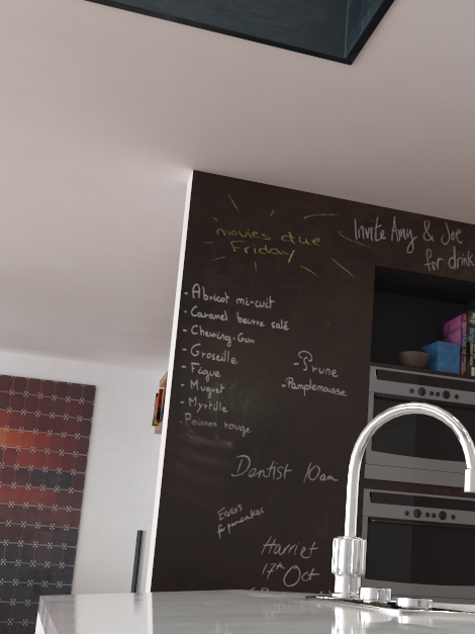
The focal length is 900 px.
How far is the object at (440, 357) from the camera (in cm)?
390.7
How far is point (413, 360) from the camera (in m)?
3.788
